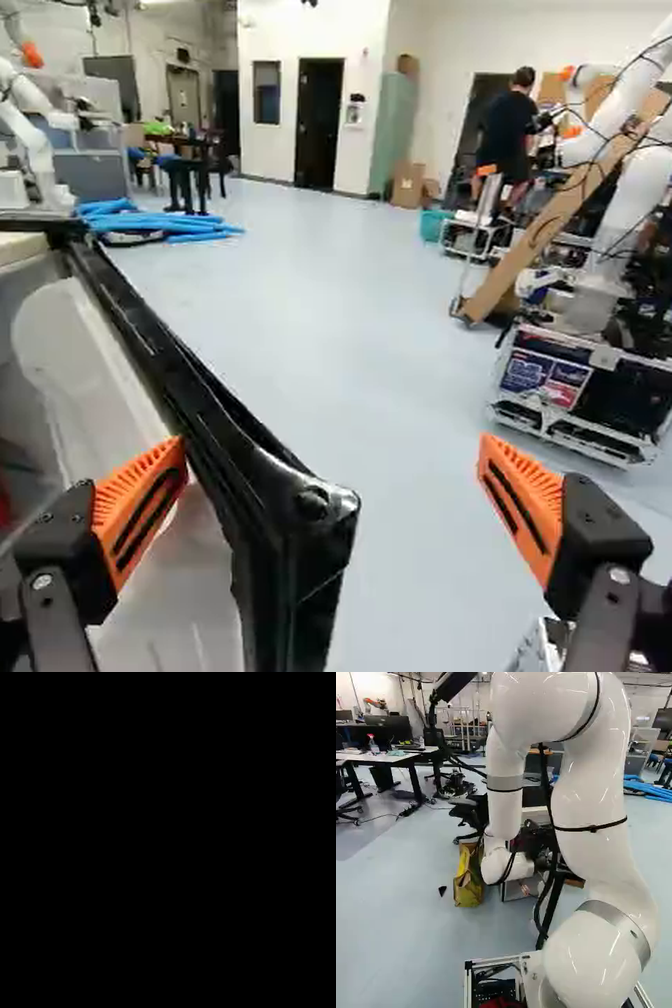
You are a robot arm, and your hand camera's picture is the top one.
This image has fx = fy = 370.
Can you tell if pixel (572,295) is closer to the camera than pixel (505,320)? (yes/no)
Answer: yes
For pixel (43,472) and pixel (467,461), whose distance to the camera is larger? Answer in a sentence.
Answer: I'd go with pixel (467,461).
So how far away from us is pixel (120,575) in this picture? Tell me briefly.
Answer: Roughly 12 centimeters.
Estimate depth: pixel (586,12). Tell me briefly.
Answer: Depth: 510 centimeters.
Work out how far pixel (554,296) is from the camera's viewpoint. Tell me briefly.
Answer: About 152 centimeters from the camera.
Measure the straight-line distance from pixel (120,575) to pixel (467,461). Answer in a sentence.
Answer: It comes to 134 centimeters.
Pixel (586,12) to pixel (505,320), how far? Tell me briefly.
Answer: Somewhere around 542 centimeters.
